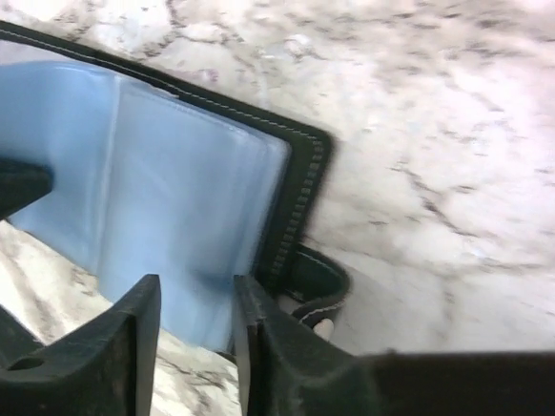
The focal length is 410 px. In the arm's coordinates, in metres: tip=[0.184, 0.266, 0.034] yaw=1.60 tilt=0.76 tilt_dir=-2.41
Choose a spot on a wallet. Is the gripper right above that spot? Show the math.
Wallet: at (189, 226)
Where the gripper would land: (213, 272)
Gap right in the image ≈ -0.010 m
Gap up in the image ≈ 0.016 m
Image right, in the arm's axes = (cos(yaw), sin(yaw)) = (cos(1.60), sin(1.60)) = (-0.029, 1.000)
Image up, in the arm's axes = (-sin(yaw), cos(yaw)) = (-1.000, -0.029)
Move = gap right × image right + gap up × image up = -0.010 × (-0.029, 1.000) + 0.016 × (-1.000, -0.029) = (-0.016, -0.010) m
Target = tip + move = (0.184, 0.266) + (-0.016, -0.010) = (0.168, 0.256) m
Length of the move = √((-0.016)² + (-0.010)²) = 0.019 m
Lined up (within 0.02 m)? 0.019 < 0.02, so yes
